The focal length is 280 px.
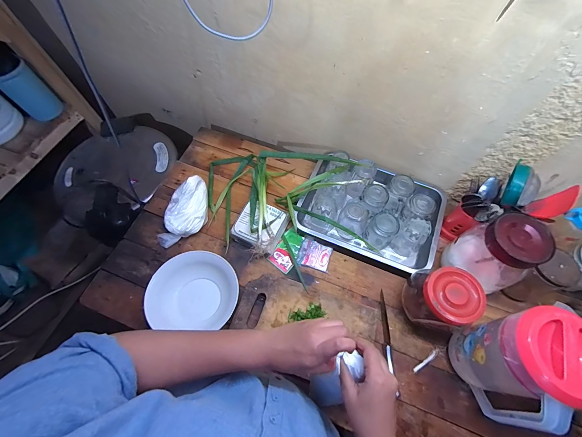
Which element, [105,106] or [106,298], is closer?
[106,298]

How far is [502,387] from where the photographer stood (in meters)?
0.468

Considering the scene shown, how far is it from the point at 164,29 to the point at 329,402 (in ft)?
2.982

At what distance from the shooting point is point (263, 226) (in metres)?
0.673

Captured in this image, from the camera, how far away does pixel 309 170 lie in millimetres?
804

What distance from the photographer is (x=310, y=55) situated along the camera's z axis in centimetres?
58.3

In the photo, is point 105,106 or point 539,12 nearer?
point 539,12

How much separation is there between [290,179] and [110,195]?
512mm

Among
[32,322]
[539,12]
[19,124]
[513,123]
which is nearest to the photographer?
[539,12]

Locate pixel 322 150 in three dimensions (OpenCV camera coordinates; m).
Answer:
(0.093, -0.199, 0.817)

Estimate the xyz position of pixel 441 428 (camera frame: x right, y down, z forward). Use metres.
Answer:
(0.290, 0.403, 0.537)

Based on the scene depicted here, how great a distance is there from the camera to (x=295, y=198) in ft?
2.337

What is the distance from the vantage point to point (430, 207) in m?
0.663

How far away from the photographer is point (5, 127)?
91.8cm

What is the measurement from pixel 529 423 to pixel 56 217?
1740mm

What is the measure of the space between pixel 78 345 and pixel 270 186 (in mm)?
535

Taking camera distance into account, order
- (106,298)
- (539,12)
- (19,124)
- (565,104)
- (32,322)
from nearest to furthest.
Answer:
(539,12), (565,104), (106,298), (19,124), (32,322)

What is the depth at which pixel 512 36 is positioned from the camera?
424mm

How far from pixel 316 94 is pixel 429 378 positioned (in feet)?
2.209

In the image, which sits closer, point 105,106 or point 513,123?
point 513,123

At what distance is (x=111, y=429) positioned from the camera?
23.2cm

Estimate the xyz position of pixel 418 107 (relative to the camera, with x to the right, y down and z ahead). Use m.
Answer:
(0.267, -0.231, 0.583)

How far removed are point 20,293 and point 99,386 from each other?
1358mm
